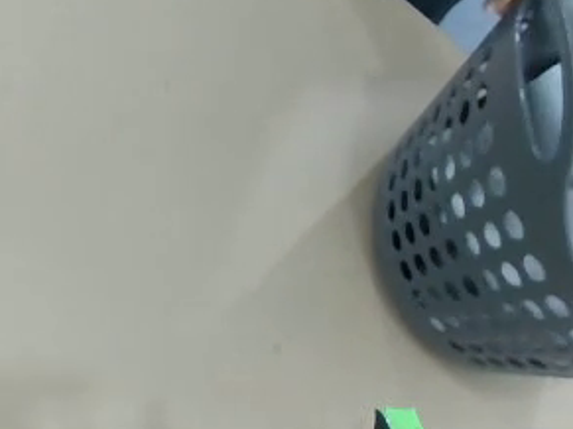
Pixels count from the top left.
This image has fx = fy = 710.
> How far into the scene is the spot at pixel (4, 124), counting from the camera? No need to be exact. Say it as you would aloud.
four hundred thirty millimetres
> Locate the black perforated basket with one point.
(489, 246)
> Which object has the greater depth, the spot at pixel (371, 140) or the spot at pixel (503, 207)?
the spot at pixel (371, 140)
